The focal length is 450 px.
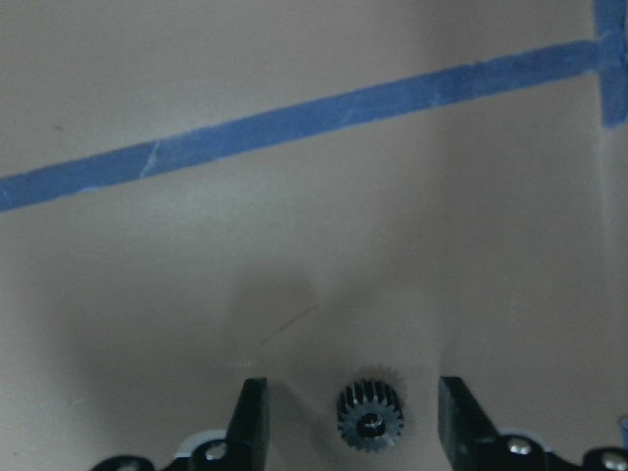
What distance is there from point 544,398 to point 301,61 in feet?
0.456

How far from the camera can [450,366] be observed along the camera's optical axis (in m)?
0.156

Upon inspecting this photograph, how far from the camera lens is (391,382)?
0.517 ft

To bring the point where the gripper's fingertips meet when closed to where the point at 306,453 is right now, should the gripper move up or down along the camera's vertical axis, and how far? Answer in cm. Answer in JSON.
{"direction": "down", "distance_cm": 2.1}

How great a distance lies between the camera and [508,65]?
0.132 meters

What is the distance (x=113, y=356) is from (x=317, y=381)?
0.232 ft

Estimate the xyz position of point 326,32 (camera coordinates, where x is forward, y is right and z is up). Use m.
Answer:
(0.131, 0.003, 0.059)

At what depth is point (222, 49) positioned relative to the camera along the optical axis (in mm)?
132

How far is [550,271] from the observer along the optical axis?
0.483 ft

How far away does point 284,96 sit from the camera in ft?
0.443

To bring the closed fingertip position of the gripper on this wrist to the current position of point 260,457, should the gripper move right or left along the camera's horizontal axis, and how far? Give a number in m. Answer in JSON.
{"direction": "left", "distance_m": 0.029}

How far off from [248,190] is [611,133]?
0.112 metres

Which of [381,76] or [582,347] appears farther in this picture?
[582,347]

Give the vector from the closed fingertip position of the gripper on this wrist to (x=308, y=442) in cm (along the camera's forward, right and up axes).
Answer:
(0.3, -1.5, -1.6)

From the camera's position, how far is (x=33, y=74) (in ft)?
0.440

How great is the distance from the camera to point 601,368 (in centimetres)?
15.6

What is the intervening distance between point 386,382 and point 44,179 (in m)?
0.129

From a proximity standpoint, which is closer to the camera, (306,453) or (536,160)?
(536,160)

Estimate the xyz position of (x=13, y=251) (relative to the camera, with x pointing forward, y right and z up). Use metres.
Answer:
(0.147, -0.098, -0.005)

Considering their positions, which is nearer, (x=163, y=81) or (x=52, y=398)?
(x=163, y=81)

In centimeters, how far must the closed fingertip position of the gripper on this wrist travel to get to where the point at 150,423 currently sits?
7.2

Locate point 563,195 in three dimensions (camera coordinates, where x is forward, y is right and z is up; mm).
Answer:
(141, 77, 13)

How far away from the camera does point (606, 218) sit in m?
0.143

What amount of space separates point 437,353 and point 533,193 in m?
0.061

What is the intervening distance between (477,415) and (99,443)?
0.432 ft
